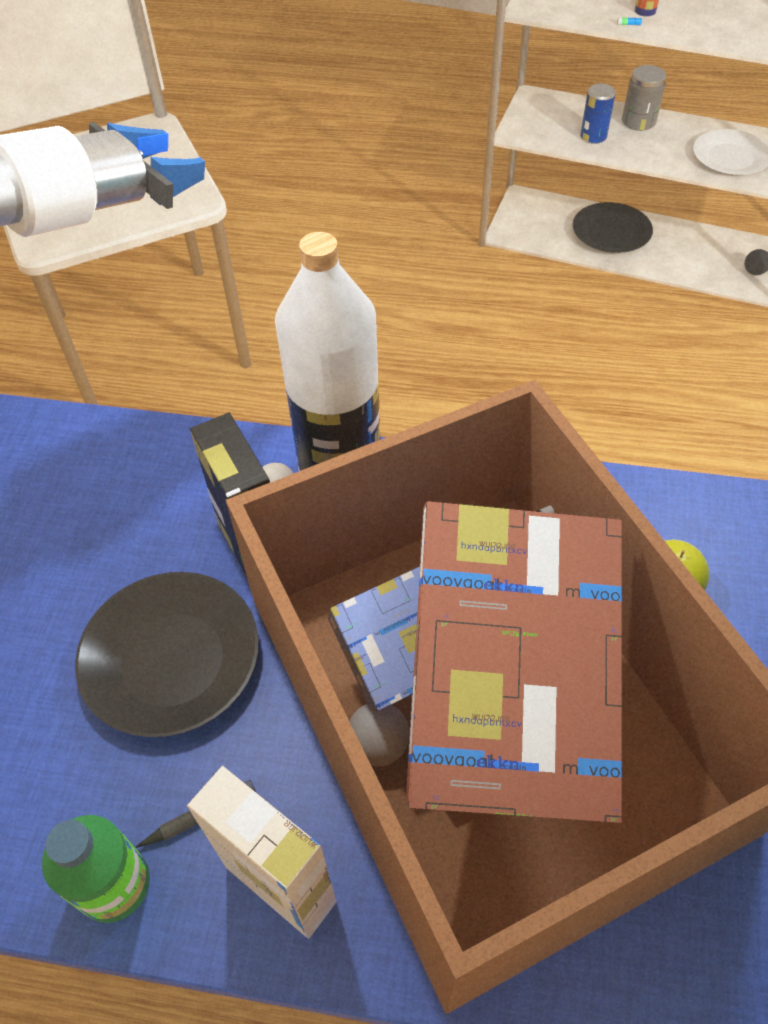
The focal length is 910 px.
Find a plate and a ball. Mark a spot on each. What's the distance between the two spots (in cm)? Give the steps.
Plate: at (166, 654), depth ≈ 86.4 cm
Ball: at (381, 733), depth ≈ 76.1 cm
Gap across the image ≈ 21.0 cm
Depth gap = 86.4 - 76.1 = 10.3 cm
Straight-line distance = sqrt(gap across the image^2 + depth gap^2) = sqrt(21.0^2 + 10.3^2) = 23.4 cm
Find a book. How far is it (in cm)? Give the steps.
Position in the image: (518, 665)
Edge pixels: (513, 814), (532, 511)
Span in pixels = sqrt((532 - 513)^2 + (814 - 511)^2) = 304 px
Real span ≈ 22.7 cm
Distance = focal length * real span / span in pixels = 910 * 22.7 / 304 = 68.0 cm
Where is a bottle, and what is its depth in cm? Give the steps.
Position in the image: (328, 357)
Edge pixels: (280, 355), (376, 340)
Span in pixels = sqrt((376 - 280)^2 + (355 - 340)^2) = 97 px
Real span ≈ 8.5 cm
Distance = focal length * real span / span in pixels = 910 * 8.5 / 97 = 79.7 cm
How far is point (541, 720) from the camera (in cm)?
67.7
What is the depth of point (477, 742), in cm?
66.8
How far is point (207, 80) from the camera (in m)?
3.027
